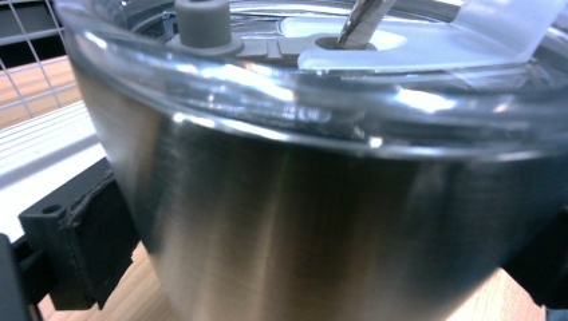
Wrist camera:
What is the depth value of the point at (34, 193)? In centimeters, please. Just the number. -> 20.5
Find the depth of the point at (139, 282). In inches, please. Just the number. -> 6.7
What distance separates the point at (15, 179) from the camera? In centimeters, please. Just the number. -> 21.4
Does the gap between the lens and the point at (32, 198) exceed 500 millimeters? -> No
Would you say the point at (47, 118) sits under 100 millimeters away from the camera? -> No
